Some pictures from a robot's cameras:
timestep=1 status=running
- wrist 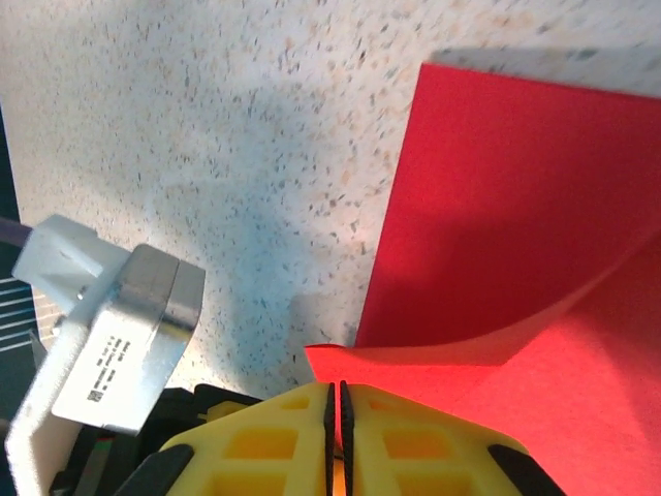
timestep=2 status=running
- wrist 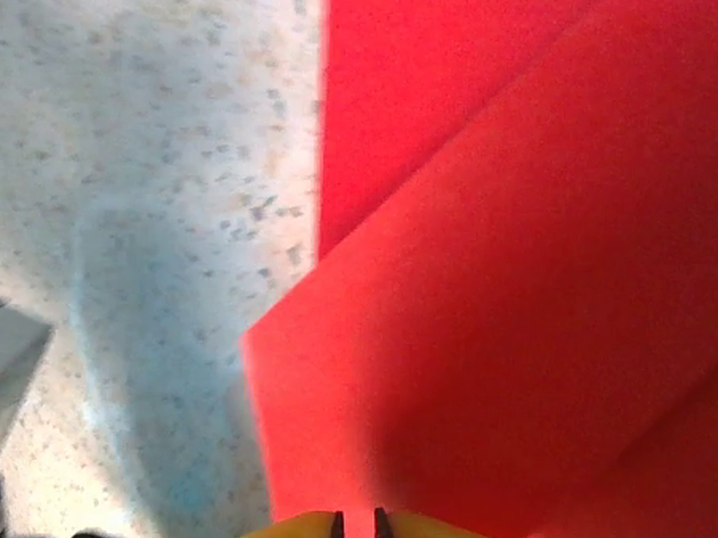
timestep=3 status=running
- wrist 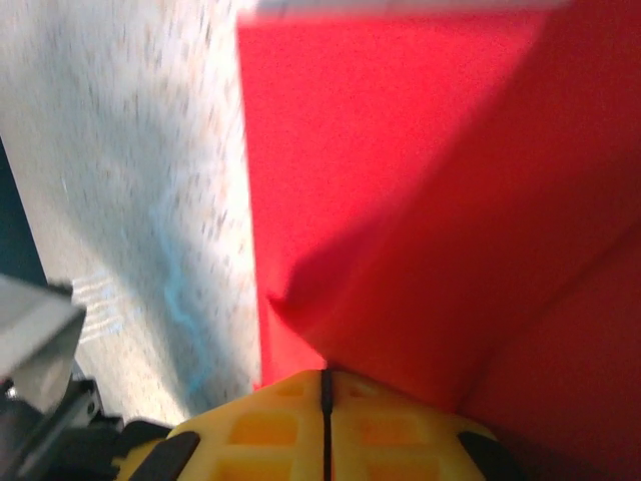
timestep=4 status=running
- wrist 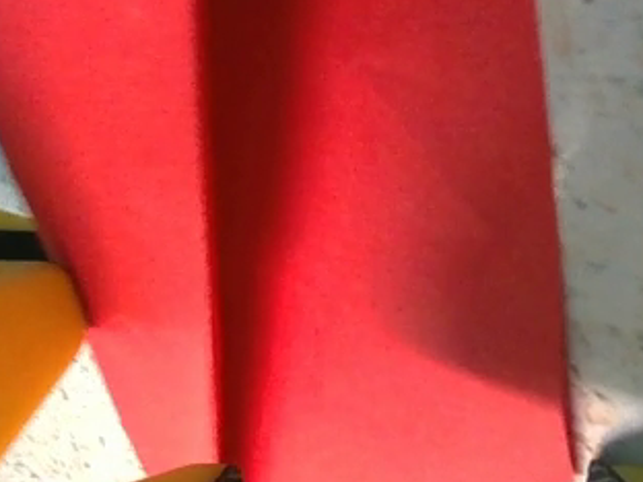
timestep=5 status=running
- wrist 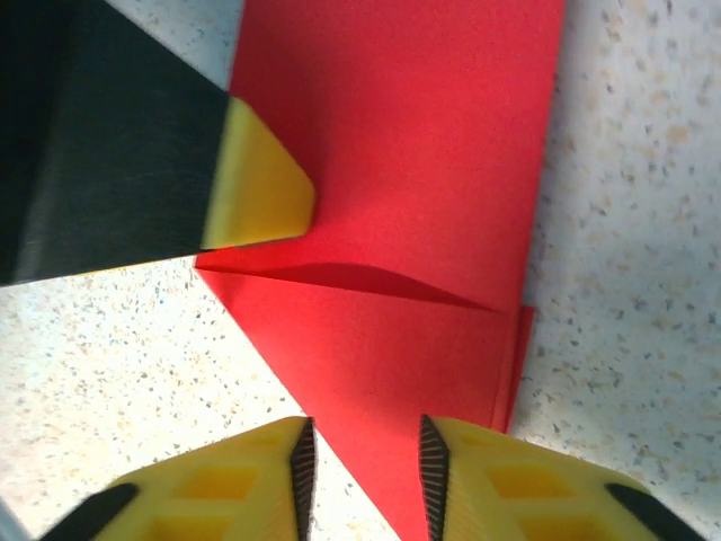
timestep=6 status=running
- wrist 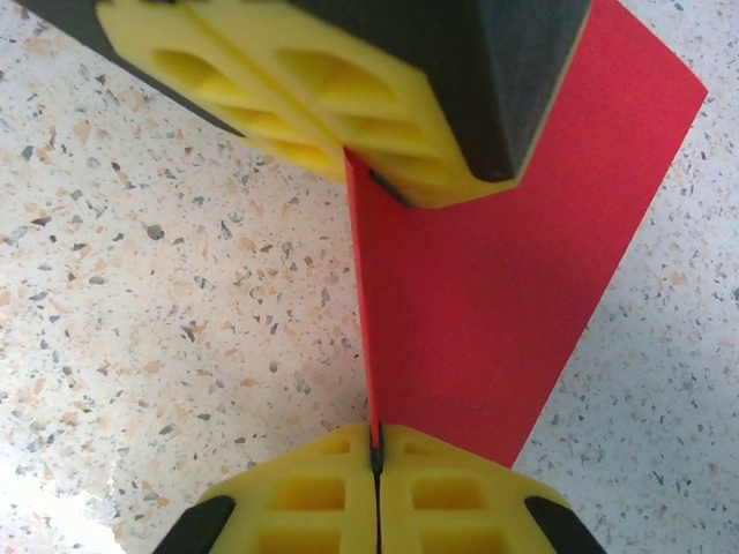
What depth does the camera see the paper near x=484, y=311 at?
The depth is 118 millimeters.
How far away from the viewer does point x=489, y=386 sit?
It's about 118 millimeters away.
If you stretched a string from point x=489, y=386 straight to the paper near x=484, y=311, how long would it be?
20 millimeters or so.
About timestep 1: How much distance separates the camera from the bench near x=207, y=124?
It's about 197 millimeters away.
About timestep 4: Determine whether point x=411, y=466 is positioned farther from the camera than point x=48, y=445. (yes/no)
no
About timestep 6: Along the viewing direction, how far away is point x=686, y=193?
Maybe 150 millimeters.
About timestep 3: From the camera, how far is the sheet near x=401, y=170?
Somewhere near 63 millimeters.
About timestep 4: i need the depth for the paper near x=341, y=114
The camera is 96 millimeters from the paper near x=341, y=114.
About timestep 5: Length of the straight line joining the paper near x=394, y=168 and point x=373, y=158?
Best guess: 8 millimeters.
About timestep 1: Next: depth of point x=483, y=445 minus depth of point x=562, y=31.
Roughly -30 millimeters.
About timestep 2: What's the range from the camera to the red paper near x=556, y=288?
Roughly 80 millimeters from the viewpoint.
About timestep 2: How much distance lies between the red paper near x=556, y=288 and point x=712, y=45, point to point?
31 millimeters
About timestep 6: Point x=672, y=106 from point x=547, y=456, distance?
roughly 121 millimeters
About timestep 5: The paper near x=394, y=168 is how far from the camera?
Somewhere near 138 millimeters.
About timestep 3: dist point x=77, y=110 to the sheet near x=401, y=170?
Around 203 millimeters.
